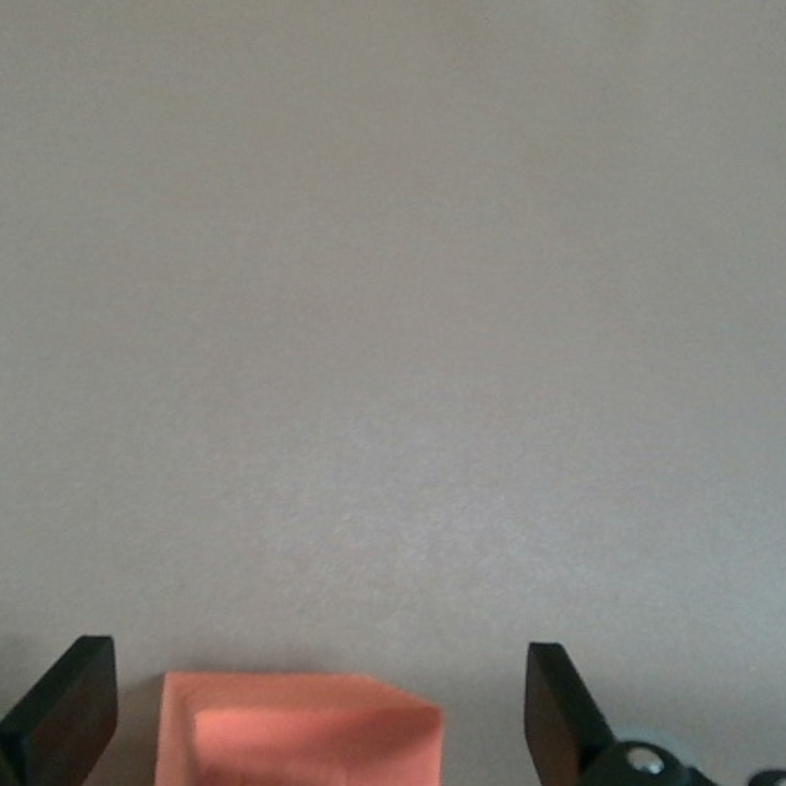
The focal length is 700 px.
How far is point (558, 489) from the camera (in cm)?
24.6
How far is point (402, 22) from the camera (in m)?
0.265
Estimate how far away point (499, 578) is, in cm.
23.0
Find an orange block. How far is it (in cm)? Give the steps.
Pixel: (271, 758)
Edges: (158, 758), (440, 758)
Apparent span = 440 - 158 = 282 px
Physical span: about 6.5 cm
Depth = focal length * physical span / apparent span = 700 * 6.5 / 282 = 16.1 cm
